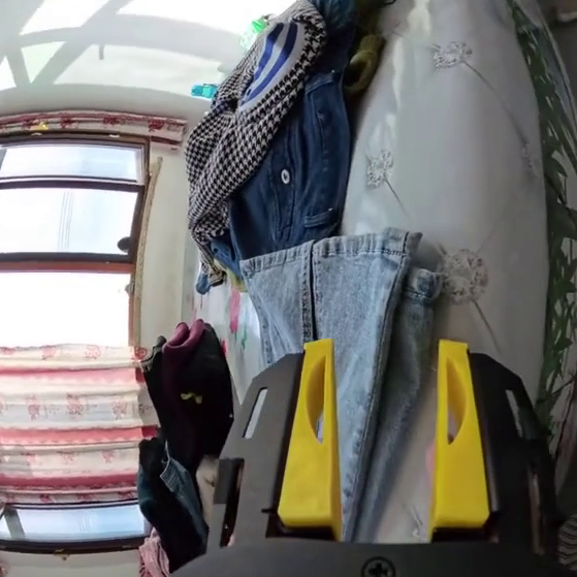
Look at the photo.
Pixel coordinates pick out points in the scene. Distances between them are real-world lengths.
As the crow flies, the spot at [324, 118] to the spot at [114, 332] is 1.860 m.
Looking through the camera, the spot at [114, 332] is about 1.692 m away.
The spot at [301, 479] lies at a distance from the spot at [430, 575] of about 0.038 m.
The spot at [430, 575] has a depth from the camera of 0.029 m.
The spot at [290, 454] sits 0.069 m from the camera.
In this photo, of the spot at [324, 118] and the spot at [454, 269], the one closer to the camera is the spot at [454, 269].
Going straight from the spot at [454, 269] to the spot at [290, 454] covers 0.134 m.
